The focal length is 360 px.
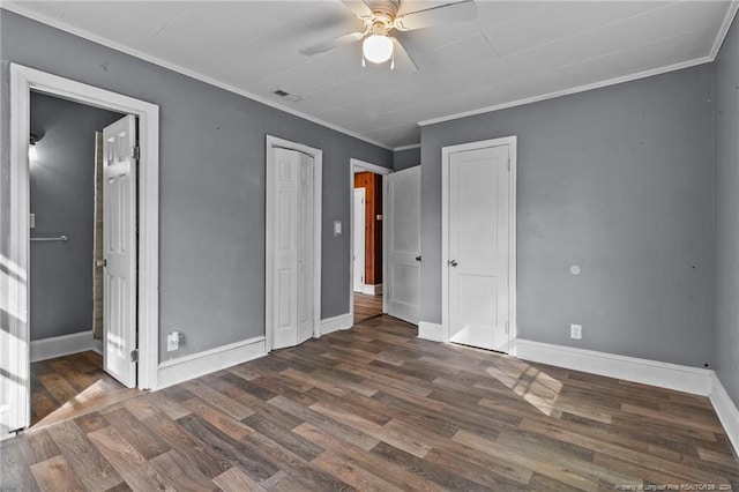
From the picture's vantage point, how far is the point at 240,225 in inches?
139

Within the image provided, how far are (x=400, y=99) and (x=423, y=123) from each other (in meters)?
0.78

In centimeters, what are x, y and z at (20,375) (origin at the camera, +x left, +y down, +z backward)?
(217, 81, -226)

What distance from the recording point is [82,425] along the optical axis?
238 centimetres

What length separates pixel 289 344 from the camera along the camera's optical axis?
4012 millimetres

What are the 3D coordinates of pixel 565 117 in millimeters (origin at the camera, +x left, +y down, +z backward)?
(-1874, -1233, -3477)

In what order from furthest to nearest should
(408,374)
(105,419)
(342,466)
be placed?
(408,374) > (105,419) > (342,466)

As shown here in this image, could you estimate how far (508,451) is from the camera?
212 centimetres

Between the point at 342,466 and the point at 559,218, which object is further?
the point at 559,218

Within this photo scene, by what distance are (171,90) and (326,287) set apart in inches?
104

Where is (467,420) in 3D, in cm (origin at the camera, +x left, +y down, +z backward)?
(-66, 119, -246)

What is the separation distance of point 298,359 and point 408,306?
2074mm

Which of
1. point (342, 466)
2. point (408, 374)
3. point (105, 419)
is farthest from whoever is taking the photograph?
point (408, 374)

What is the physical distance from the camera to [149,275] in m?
2.85

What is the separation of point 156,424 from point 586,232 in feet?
12.4

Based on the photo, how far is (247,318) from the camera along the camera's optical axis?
143 inches

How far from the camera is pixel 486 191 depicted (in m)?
3.94

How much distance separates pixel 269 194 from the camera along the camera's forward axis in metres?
3.78

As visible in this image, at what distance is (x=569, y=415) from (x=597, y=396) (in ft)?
1.55

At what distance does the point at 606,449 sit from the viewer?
2.13 metres

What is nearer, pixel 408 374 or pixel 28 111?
pixel 28 111

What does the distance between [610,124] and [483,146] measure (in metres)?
1.15

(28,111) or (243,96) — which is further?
(243,96)
